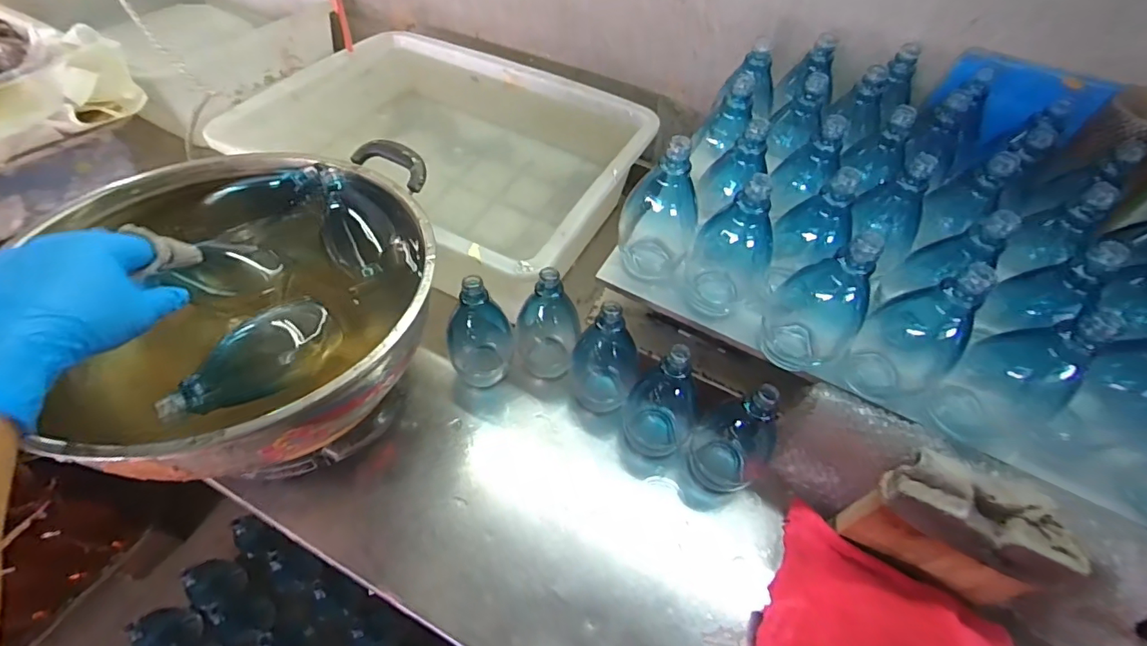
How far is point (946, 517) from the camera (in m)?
0.383
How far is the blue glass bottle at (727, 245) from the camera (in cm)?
45.8
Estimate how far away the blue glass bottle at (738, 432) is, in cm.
47.5
